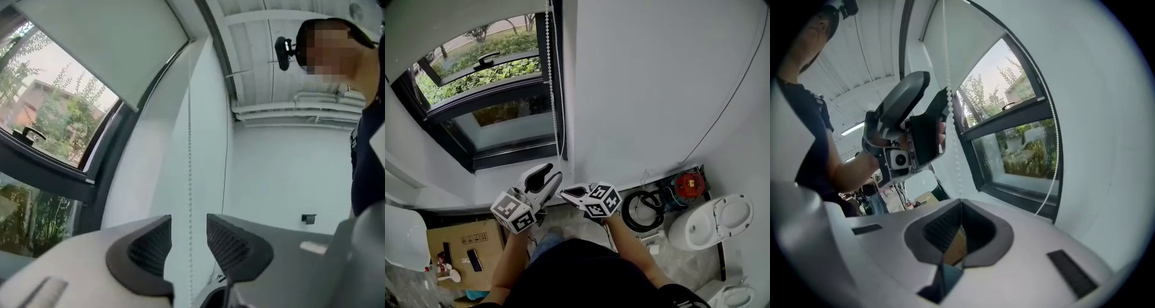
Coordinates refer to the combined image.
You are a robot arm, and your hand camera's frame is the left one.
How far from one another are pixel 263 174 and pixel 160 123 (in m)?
1.644

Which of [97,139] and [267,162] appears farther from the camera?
[267,162]

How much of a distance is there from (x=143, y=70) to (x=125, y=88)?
184mm

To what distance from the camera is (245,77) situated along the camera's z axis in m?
1.367

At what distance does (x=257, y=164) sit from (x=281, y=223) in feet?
2.994

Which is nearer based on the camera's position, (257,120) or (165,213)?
(165,213)

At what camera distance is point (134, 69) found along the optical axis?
0.424 meters

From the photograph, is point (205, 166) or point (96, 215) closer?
point (96, 215)

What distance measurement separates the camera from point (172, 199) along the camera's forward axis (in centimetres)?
28.4

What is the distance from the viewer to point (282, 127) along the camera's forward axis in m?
1.626

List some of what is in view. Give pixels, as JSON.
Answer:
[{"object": "bead chain", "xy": [189, 123]}, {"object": "pale roller blind", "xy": [107, 42]}]

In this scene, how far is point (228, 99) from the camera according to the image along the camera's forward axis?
156.9 centimetres

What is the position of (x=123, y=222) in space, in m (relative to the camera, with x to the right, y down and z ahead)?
(-0.180, 0.176, 0.231)

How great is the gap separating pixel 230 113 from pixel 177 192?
158.3cm

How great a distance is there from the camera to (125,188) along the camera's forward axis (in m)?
0.281

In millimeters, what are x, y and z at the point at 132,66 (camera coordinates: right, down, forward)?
(-281, -422, 412)

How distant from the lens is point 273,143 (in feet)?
5.176

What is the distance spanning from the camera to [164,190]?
0.848 feet
